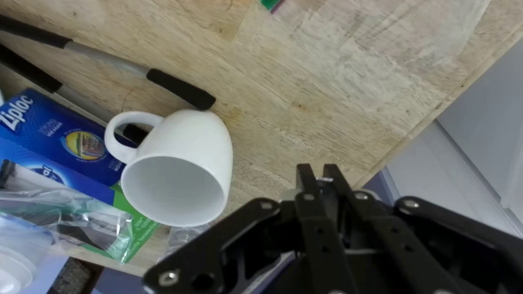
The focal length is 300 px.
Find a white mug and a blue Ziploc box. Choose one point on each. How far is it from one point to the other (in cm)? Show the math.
White mug: at (192, 145), depth ~ 25.8 cm
Blue Ziploc box: at (61, 131), depth ~ 32.0 cm
Offset across the image ~ 15.5 cm
Depth offset = 32.0 - 25.8 = 6.2 cm
Total distance = sqrt(offset across the image**2 + depth offset**2) = sqrt(15.5**2 + 6.2**2) = 16.7 cm
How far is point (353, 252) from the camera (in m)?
0.097
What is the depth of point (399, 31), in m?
0.283
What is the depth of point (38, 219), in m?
0.345
